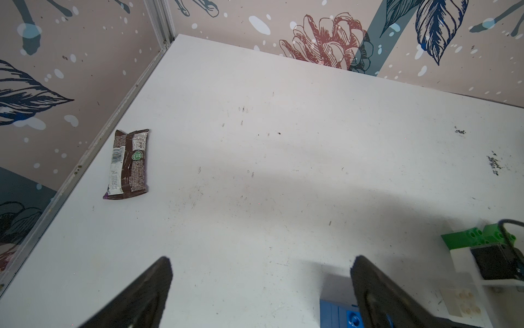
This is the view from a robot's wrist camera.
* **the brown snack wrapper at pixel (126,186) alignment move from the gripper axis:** left: 22 cm, down: 8 cm
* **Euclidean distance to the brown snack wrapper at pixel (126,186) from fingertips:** 30 cm
